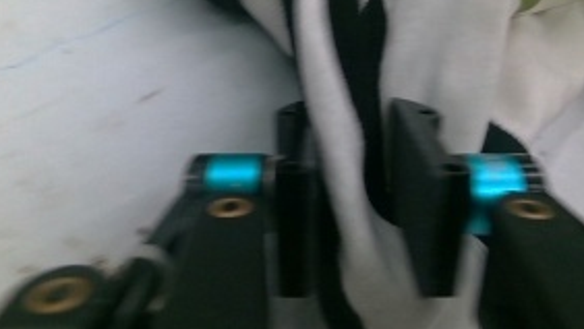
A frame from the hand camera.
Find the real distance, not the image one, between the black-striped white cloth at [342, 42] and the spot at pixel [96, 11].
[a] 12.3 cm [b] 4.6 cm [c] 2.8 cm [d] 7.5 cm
d

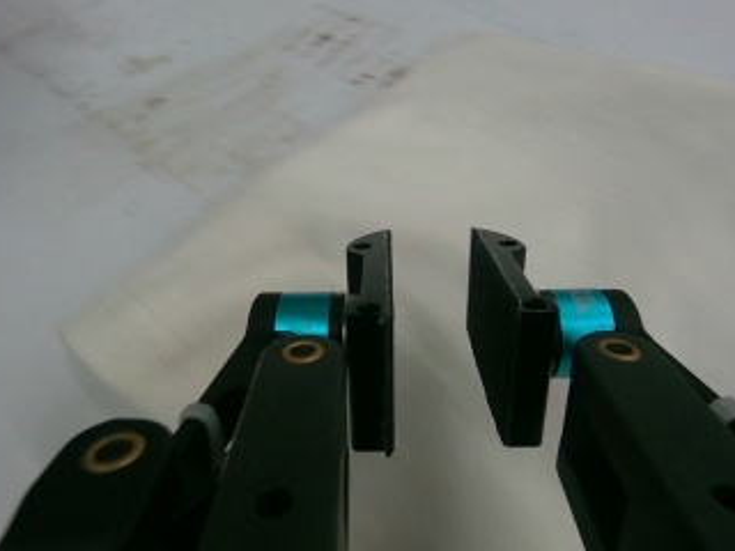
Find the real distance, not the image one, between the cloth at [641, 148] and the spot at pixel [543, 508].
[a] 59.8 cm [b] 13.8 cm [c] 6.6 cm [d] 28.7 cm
b

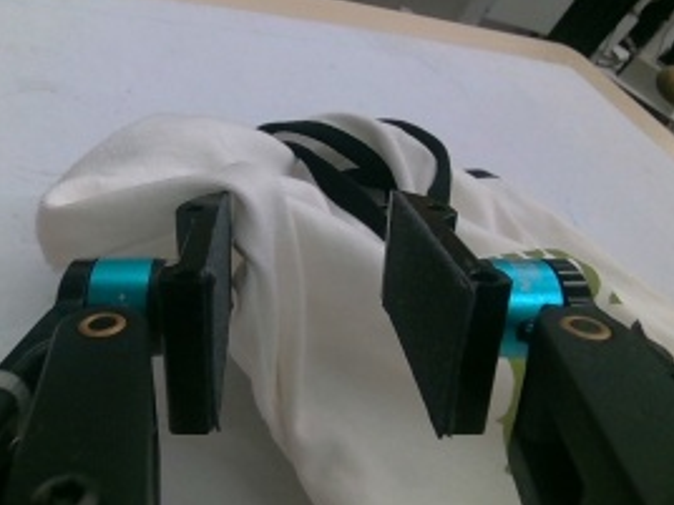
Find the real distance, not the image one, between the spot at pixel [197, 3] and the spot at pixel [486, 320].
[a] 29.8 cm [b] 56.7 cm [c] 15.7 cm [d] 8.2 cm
a

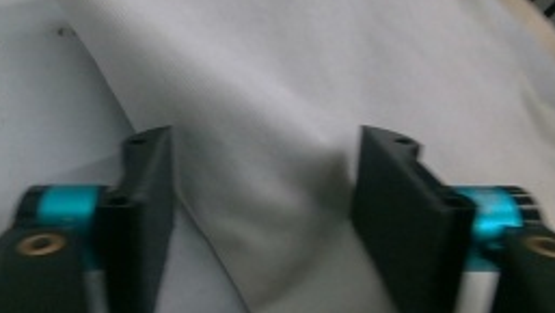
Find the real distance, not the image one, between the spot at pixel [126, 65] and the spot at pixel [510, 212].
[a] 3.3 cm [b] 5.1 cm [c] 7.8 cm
c

